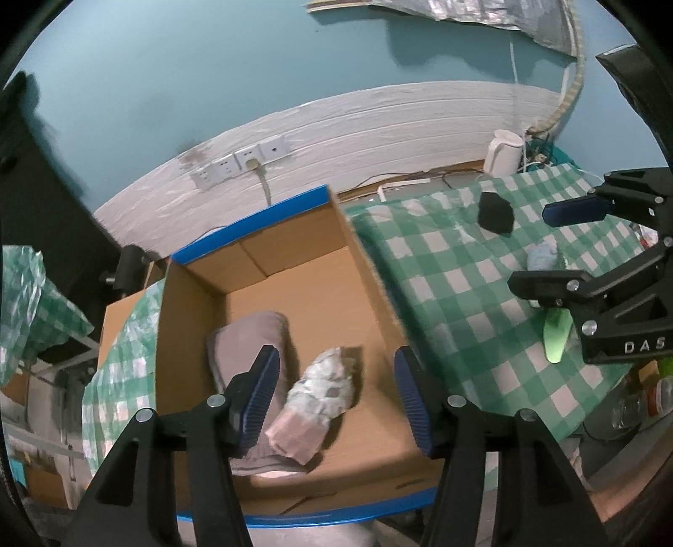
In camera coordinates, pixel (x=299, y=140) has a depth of 74 cm.
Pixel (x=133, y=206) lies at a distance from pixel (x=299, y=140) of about 67 cm.
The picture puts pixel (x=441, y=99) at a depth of 67 cm.
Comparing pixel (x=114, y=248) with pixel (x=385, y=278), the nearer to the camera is pixel (x=385, y=278).
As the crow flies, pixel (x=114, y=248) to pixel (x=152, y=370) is 83 cm.
